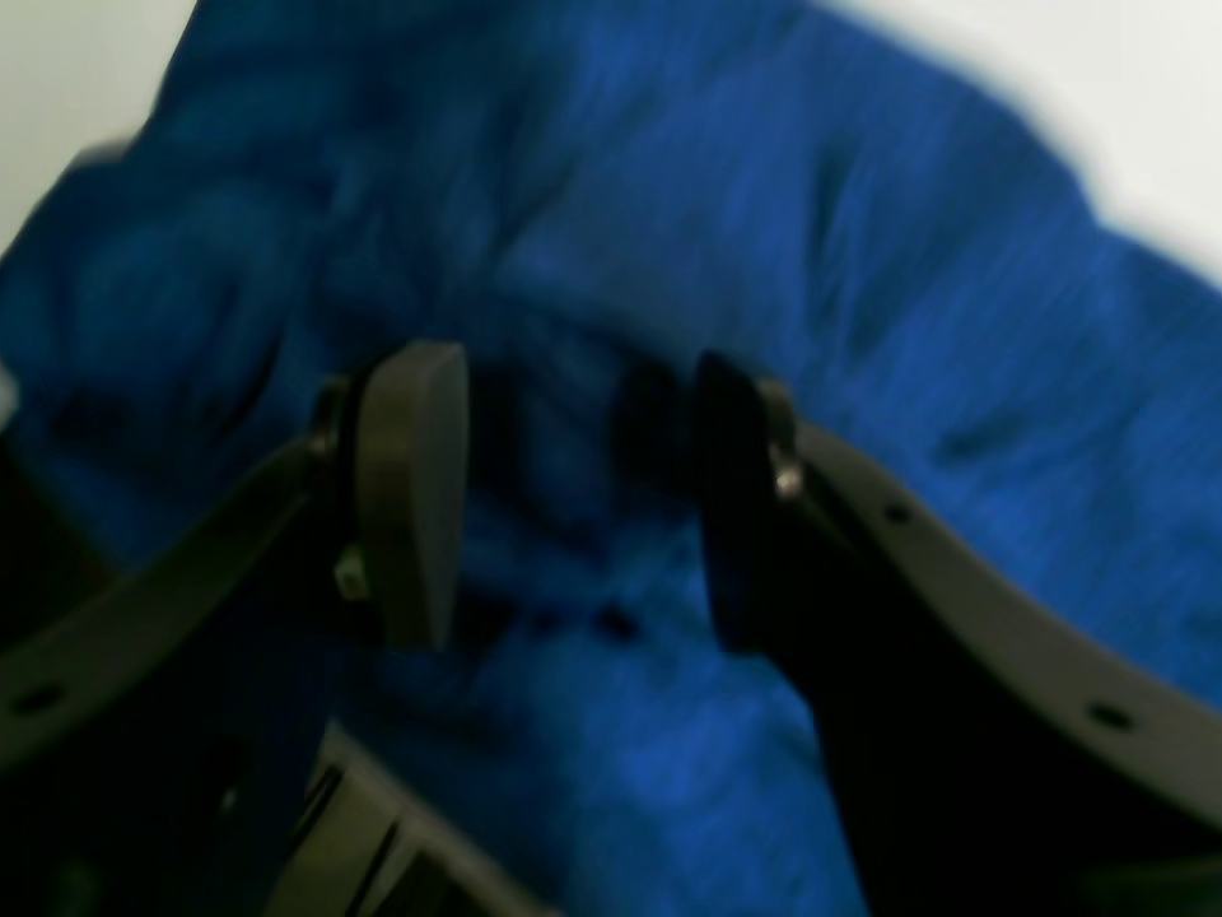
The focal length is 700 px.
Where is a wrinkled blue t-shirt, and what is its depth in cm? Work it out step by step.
Location: (595, 186)
Edges: (454, 818), (1006, 111)
Span in pixels = √((1006 − 454)² + (818 − 111)²) = 897 px
Actual span ≈ 22.1 cm
Distance = focal length × actual span ÷ span in pixels = 700 × 22.1 ÷ 897 = 17.2 cm
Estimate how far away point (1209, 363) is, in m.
0.160
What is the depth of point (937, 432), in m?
0.166
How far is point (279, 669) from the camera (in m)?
0.079
